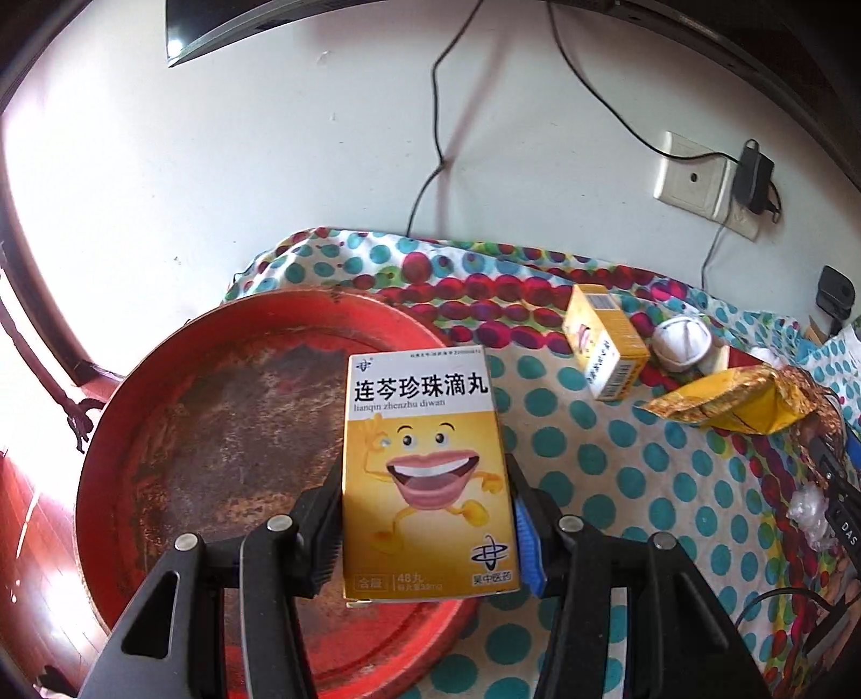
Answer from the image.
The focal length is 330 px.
Question: quick one: does the yellow box located at 429,522 move right or left to get to the gold wrapper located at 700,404?
Answer: Right

Question: Which way along the image's horizontal axis does the worn red round tray located at 228,421 need to go to meet the dotted cloth located at 638,474? Reply with left or right.
Answer: Right

Question: Image-space vertical direction of the yellow box located at 429,522 relative to the gold wrapper: up or down?
Answer: Down

Question: width of the yellow box located at 429,522 less than 120 mm?
Answer: Yep

Question: The yellow box located at 429,522 is staying where it is; to get the gold wrapper there, must it go farther from the camera or closer to it?
Answer: Closer

